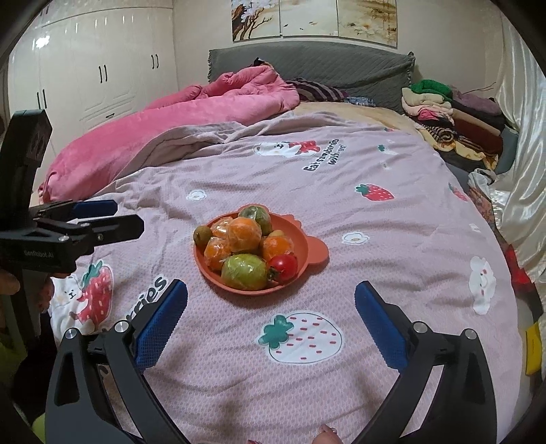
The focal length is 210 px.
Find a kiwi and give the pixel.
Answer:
(202,235)

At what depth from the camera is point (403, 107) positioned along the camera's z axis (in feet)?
4.370

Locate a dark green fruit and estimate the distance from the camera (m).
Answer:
(258, 214), 0.255 m

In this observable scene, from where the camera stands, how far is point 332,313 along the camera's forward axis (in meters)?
0.187

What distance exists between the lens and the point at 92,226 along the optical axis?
10.0 centimetres

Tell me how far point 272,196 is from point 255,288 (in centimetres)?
18.2

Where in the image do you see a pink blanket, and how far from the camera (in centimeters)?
(191, 115), 55.0 centimeters

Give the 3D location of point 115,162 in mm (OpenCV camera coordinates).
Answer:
(-380, -153, 392)

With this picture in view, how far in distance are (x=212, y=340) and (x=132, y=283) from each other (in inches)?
5.20

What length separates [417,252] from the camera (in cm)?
22.3

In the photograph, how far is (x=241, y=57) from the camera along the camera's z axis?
163.9 cm

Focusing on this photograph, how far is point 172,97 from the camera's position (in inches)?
47.75

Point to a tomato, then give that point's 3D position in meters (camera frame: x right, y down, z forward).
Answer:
(283, 266), at (0.012, 0.039, 0.194)

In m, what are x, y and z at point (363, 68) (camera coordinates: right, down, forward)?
(0.845, -1.415, 1.363)

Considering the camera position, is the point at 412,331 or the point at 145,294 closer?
the point at 412,331

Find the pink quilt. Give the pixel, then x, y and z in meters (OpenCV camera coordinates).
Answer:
[392, 259], at (0.145, 0.041, 0.218)

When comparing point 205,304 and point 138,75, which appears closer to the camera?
point 205,304

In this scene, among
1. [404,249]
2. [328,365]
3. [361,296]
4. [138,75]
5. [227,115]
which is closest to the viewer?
[361,296]

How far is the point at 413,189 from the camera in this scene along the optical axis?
35.9 cm

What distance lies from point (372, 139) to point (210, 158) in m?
0.524

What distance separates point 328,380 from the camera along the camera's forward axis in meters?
0.137

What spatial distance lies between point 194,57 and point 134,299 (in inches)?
117.12
